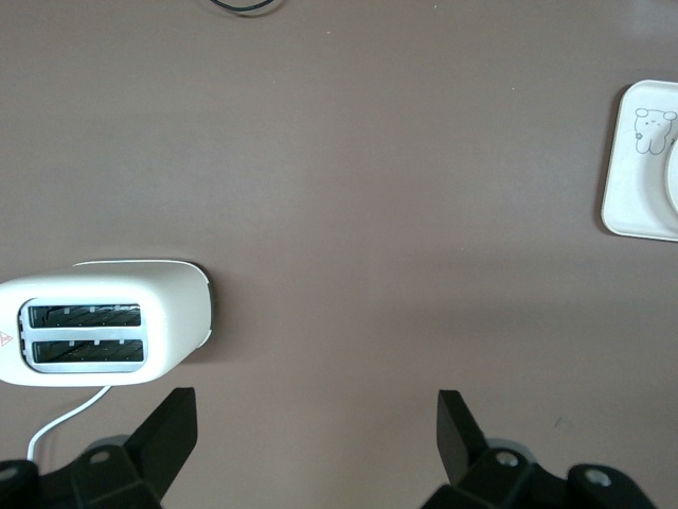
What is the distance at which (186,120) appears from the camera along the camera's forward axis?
0.593m

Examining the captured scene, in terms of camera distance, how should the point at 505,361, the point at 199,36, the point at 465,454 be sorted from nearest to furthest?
1. the point at 465,454
2. the point at 199,36
3. the point at 505,361

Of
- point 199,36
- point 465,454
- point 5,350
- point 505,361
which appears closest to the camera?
point 465,454

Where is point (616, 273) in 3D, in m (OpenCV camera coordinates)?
(0.415, 0.021, 0.617)

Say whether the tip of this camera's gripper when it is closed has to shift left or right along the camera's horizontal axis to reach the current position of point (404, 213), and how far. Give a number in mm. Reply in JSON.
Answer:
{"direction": "right", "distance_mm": 102}

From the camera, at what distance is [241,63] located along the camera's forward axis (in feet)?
1.921

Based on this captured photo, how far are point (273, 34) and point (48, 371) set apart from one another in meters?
0.524

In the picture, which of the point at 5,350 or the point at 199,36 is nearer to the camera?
the point at 5,350

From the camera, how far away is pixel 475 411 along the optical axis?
2.091 feet

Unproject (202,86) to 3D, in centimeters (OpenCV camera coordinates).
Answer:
(-20.1, -24.9, 58.8)

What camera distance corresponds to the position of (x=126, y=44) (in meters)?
0.582

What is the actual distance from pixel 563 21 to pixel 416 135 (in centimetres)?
26.1

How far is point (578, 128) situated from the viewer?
0.596 meters

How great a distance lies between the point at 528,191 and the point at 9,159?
30.12 inches

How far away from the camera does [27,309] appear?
46.1 cm

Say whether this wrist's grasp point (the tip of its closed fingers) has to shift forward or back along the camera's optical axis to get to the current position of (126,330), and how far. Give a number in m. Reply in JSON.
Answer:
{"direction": "forward", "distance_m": 0.307}

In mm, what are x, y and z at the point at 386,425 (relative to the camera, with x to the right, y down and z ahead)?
(68, 260, 639)

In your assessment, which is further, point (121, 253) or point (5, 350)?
point (121, 253)

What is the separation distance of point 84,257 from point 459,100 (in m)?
0.602

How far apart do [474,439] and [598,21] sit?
690 millimetres

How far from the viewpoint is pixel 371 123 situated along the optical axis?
0.595m

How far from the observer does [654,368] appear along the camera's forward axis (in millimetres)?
632

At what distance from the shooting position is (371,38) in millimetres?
583

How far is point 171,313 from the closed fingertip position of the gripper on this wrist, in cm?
36.1

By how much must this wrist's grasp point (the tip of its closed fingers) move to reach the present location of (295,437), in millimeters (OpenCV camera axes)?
(-64, 217, 476)

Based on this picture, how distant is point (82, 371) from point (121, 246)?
20.4cm
